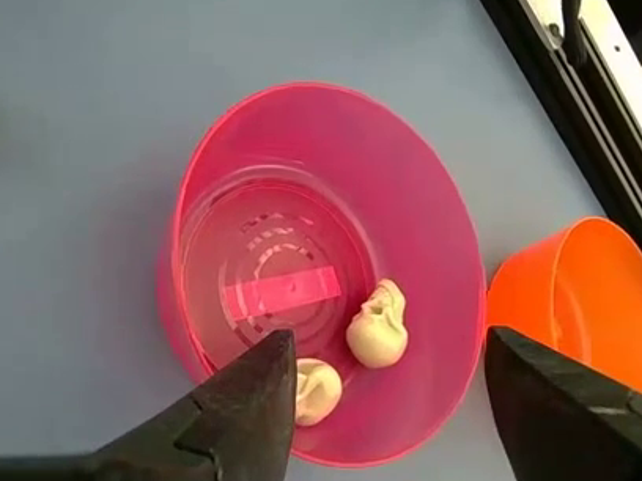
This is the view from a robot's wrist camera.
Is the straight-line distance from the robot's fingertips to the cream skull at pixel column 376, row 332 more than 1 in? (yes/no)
yes
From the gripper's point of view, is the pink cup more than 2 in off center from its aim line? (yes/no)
no
